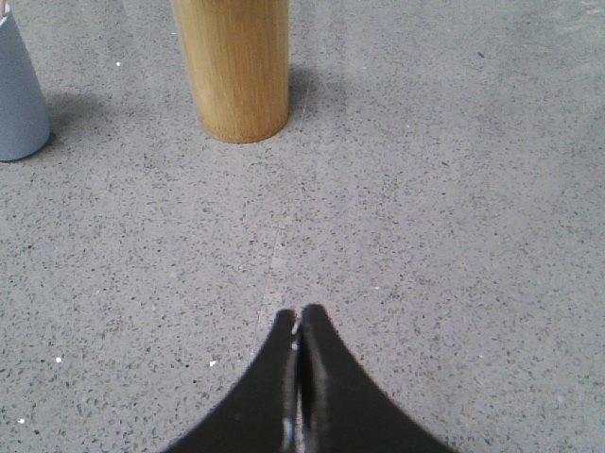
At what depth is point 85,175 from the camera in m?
0.36

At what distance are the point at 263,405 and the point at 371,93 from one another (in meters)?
0.40

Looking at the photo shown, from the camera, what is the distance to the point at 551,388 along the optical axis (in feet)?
0.86

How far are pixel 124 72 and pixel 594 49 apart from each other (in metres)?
0.48

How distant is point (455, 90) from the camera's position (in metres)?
0.44

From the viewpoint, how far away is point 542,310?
0.29m

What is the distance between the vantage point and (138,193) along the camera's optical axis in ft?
1.15

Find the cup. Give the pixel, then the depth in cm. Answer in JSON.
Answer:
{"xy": [19, 94], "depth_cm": 34.0}

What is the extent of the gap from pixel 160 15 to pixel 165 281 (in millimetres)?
354

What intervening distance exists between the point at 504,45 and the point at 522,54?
0.85 inches

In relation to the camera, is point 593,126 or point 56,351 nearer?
point 56,351

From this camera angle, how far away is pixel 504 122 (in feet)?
1.35

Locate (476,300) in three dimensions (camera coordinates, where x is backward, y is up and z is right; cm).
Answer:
(-29.6, -5.4, 11.2)

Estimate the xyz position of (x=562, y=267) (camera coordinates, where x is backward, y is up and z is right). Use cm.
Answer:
(-31.4, -3.5, 17.6)

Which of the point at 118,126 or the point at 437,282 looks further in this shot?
the point at 118,126

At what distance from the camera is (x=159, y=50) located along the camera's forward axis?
480 millimetres

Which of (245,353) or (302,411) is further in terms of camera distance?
(245,353)

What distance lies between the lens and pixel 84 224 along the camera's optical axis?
0.33 meters
